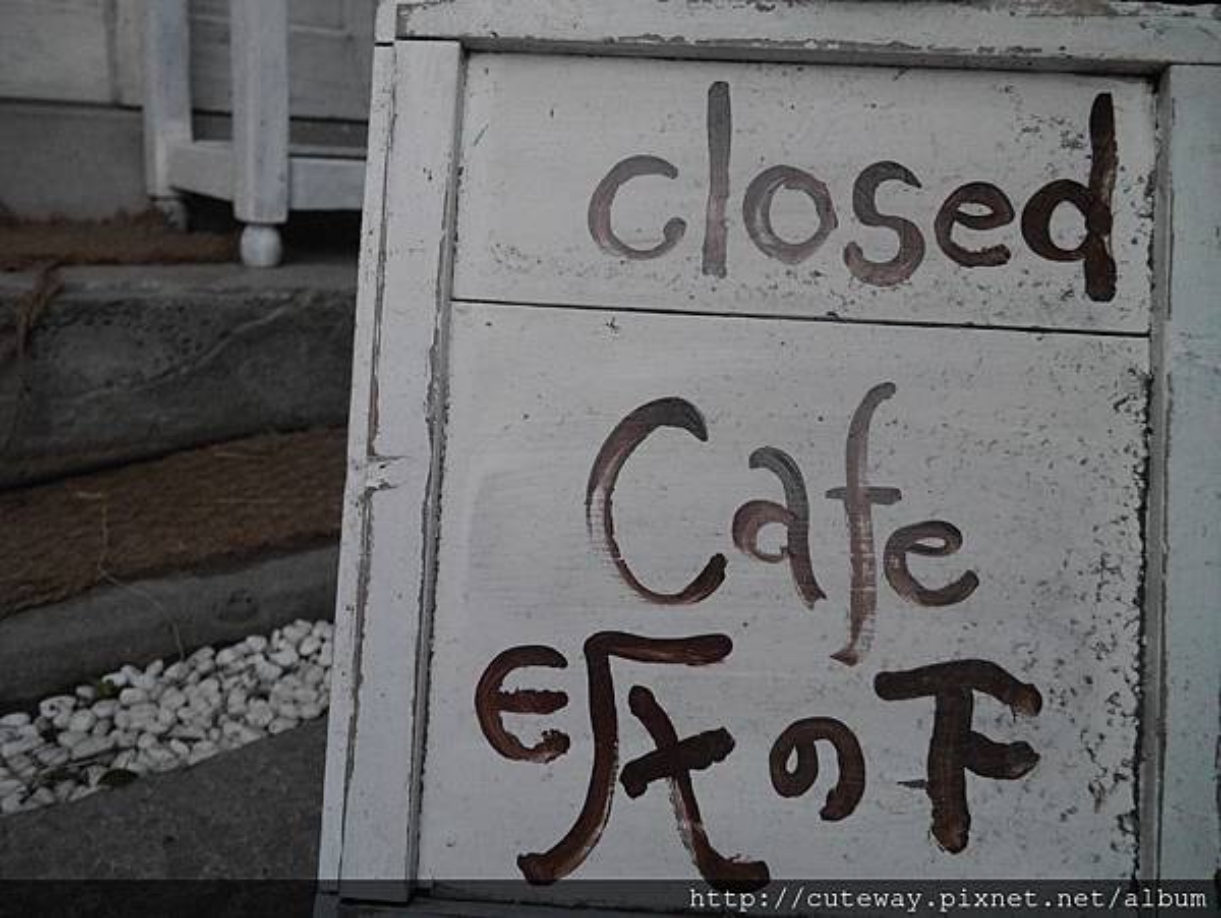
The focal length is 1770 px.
How wide does the hand have to open to take the wooden plank at <410, 465> in mm? No need to be exact. Leave out the unit.
52
What's the real length of the wooden plank at <410, 465>, longest dimension in mm? No need to be exact. Leave out the unit.
560
Quick one: depth of the wooden plank at <410, 465> in mm? No need to be exact. Leave out the unit.
1165
